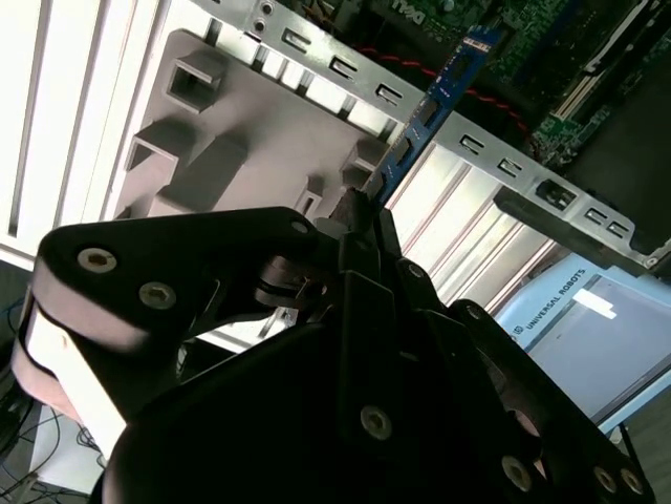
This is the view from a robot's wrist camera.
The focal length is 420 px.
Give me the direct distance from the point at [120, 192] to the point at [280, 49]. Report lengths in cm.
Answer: 28.6 cm.
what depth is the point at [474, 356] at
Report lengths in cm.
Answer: 9.3 cm.
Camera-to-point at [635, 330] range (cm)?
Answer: 43.2 cm.
